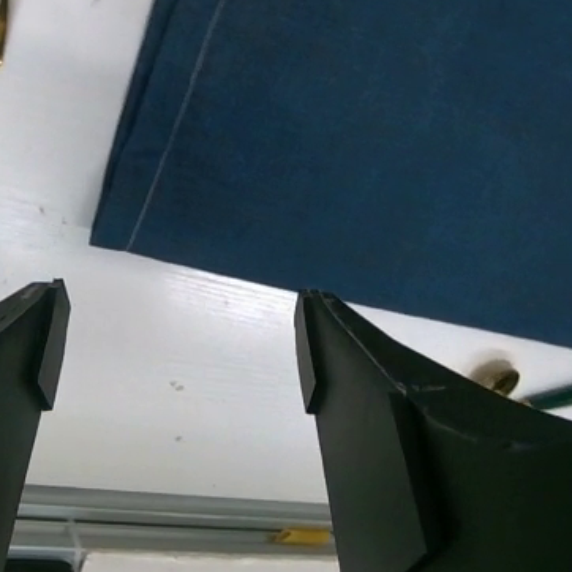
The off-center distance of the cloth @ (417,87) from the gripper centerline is 11.2 centimetres to the right.
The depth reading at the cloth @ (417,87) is 30.7 centimetres.
